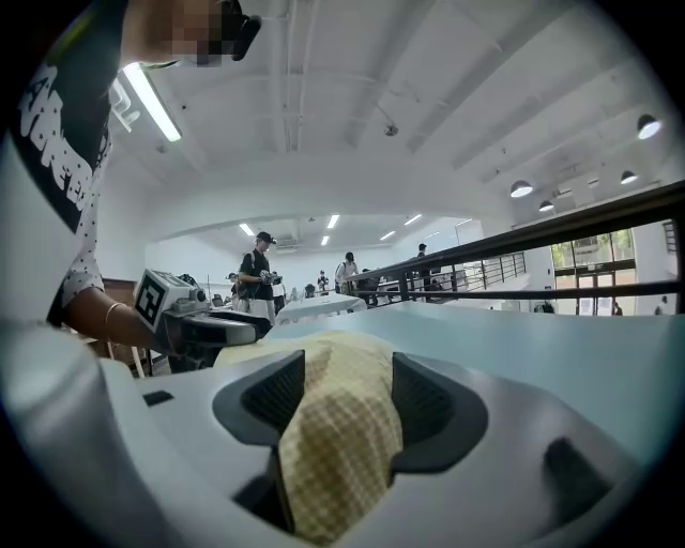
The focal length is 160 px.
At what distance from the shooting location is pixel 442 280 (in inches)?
160.02

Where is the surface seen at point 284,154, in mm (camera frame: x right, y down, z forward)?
(-1157, -2256, 2516)

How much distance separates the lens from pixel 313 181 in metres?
2.671

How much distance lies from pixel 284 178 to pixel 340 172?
106.4 cm

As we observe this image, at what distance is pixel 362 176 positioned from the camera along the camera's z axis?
2912 millimetres

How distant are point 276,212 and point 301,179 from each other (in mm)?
767

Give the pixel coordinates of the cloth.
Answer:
[344,429]

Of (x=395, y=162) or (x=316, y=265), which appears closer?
(x=395, y=162)

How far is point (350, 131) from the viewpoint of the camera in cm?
246.8

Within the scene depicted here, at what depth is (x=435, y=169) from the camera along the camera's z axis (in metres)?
3.389

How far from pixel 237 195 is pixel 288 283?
12.320ft

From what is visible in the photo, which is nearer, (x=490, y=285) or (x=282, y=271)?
(x=490, y=285)

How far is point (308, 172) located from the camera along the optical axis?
264.7 centimetres

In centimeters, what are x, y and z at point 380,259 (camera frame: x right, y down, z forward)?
(127.8, -56.9, 588.4)

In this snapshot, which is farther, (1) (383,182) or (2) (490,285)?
(2) (490,285)

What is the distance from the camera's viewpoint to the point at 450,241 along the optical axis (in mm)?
5093

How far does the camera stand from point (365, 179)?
2.930 meters

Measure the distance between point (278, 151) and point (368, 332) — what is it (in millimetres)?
3358
